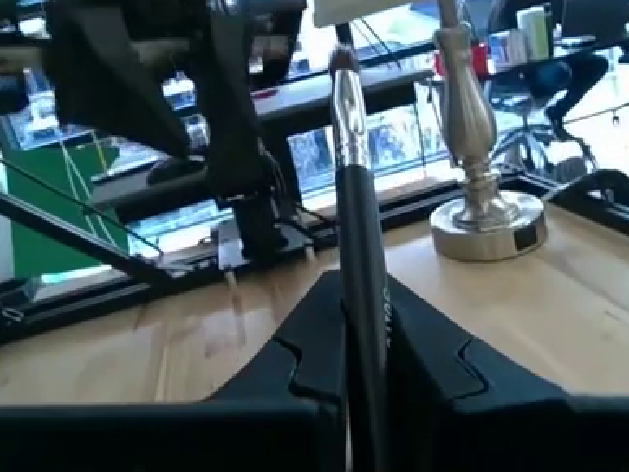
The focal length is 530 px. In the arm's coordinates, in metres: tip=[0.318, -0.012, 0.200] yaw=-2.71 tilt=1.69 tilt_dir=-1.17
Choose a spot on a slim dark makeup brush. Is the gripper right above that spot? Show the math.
Slim dark makeup brush: at (350, 217)
Where the gripper would land: (363, 291)
Offset right in the picture ≈ 0.001 m
Offset up in the picture ≈ -0.010 m (as if seen from straight overhead; perspective puts the point's pixel above the landing spot)
Picture right, in the arm's axes = (cos(yaw), sin(yaw)) = (cos(-2.71), sin(-2.71)) = (-0.908, -0.418)
Picture up, in the arm's axes = (-sin(yaw), cos(yaw)) = (0.418, -0.908)
Move = offset right × picture right + offset up × picture up = 0.001 × (-0.908, -0.418) + (-0.010) × (0.418, -0.908) = (-0.005, 0.009) m
New position = tip + move = (0.318, -0.012) + (-0.005, 0.009) = (0.313, -0.003) m
Length of the move = √((-0.005)² + 0.009²) = 0.010 m
Lined up (within 0.02 m)? 0.010 < 0.02, so yes
